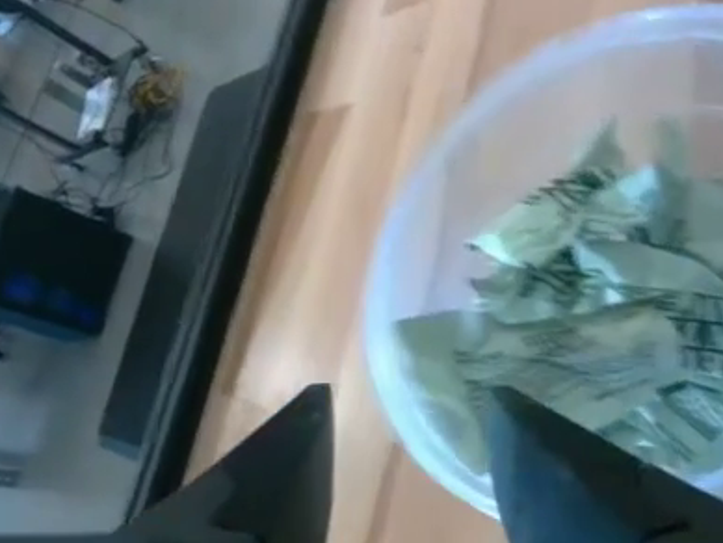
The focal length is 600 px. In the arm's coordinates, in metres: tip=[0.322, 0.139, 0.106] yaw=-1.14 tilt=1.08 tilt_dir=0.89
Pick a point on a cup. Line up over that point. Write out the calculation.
Cup: pixel (630, 246)
Going straight down, the gripper lands at: (463, 437)
Gap right in the picture ≈ 0.039 m
Gap up in the picture ≈ 0.035 m
Picture right, in the arm's axes = (cos(yaw), sin(yaw)) = (cos(-1.14), sin(-1.14)) = (0.418, -0.909)
Picture up, in the arm's axes = (-sin(yaw), cos(yaw)) = (0.909, 0.418)
Move = gap right × picture right + gap up × picture up = 0.039 × (0.418, -0.909) + 0.035 × (0.909, 0.418) = (0.048, -0.021) m
New position = tip + move = (0.322, 0.139) + (0.048, -0.021) = (0.370, 0.118) m
Length of the move = √(0.048² + (-0.021)²) = 0.052 m
Already lined up (within 0.02 m)? 0.052 ≥ 0.02, so no
